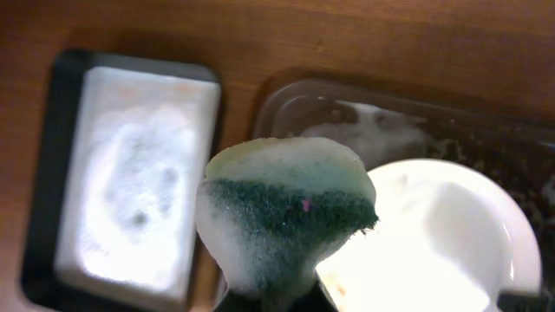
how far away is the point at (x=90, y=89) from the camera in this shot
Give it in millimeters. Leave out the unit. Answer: 316
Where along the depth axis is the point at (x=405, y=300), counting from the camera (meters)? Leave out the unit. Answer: 0.262
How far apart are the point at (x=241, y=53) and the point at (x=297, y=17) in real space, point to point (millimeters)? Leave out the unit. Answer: 66
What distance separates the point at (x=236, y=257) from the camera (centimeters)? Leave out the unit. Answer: 7.0
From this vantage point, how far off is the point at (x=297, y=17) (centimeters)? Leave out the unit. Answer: 28.1
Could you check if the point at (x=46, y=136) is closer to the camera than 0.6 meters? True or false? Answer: true
